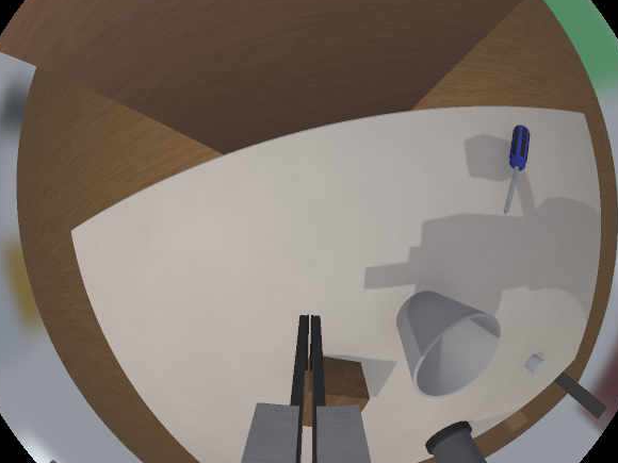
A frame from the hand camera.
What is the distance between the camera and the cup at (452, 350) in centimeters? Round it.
Approximately 17 centimetres.
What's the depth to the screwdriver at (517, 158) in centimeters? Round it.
Approximately 16 centimetres.
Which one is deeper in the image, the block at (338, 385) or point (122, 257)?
Point (122, 257).
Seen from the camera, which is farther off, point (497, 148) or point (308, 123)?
Point (308, 123).
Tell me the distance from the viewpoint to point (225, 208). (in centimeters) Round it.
Approximately 20 centimetres.
